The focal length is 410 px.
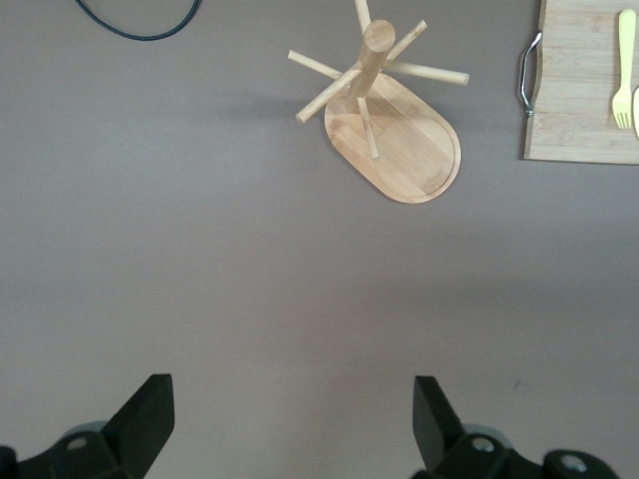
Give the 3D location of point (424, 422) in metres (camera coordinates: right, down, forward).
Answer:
(0.035, 0.060, 0.133)

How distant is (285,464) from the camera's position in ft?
2.240

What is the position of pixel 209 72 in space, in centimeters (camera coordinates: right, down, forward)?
(-16.3, -24.7, 60.4)

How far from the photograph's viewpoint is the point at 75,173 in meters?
0.624

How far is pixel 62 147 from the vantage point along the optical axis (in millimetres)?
619

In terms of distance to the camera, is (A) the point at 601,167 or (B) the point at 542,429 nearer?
(A) the point at 601,167

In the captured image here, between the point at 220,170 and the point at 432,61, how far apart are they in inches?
13.86

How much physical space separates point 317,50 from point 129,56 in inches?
10.97

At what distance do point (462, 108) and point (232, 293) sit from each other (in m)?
0.450

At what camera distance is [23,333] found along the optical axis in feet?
2.155

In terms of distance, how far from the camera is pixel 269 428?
67.5cm

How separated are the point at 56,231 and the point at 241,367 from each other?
36.3 cm

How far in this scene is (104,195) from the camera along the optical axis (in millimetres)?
628

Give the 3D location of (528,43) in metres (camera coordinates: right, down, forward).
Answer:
(0.304, -0.284, 0.593)

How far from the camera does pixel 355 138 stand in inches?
23.82

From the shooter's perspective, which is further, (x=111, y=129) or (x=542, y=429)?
(x=542, y=429)

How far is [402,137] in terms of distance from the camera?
604 mm

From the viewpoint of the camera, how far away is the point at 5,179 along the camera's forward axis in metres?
0.625

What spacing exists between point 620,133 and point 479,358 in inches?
15.55

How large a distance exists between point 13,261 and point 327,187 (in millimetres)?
511

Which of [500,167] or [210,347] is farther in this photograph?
[210,347]
